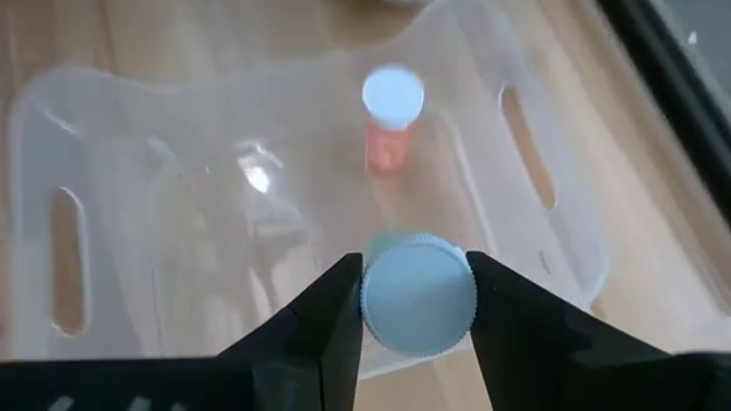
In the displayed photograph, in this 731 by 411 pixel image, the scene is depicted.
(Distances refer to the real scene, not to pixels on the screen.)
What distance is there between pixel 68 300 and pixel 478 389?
0.195 meters

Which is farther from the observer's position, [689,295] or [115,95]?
[115,95]

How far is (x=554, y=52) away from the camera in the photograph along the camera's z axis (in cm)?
23.8

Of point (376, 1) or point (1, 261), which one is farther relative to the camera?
point (376, 1)

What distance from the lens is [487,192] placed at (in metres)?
0.217

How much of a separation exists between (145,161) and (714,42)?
32.4 centimetres

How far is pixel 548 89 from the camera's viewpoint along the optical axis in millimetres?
233

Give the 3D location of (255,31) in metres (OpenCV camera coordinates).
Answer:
(-0.063, -0.099, 0.240)

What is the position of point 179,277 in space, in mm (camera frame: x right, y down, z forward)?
(-89, 34, 205)

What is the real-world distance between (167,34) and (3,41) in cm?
8.9

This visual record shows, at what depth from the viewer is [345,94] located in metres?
0.230

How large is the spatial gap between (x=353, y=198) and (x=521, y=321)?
15.0 cm

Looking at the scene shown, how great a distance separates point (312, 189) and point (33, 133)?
0.150 meters

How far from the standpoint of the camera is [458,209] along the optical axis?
214 mm

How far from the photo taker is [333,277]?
8.9 cm

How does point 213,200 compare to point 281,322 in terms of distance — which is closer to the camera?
point 281,322

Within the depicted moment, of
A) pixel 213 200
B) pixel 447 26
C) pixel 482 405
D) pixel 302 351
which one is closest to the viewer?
pixel 302 351

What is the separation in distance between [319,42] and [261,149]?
71 millimetres

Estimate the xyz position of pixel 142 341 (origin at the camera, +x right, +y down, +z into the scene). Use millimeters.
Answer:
(-102, 62, 198)

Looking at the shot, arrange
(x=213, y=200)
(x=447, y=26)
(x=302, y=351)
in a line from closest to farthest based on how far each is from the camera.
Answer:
(x=302, y=351)
(x=213, y=200)
(x=447, y=26)

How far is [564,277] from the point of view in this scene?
20.6 centimetres

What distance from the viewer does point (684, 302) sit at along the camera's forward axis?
0.204 m

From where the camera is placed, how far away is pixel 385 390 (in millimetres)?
192
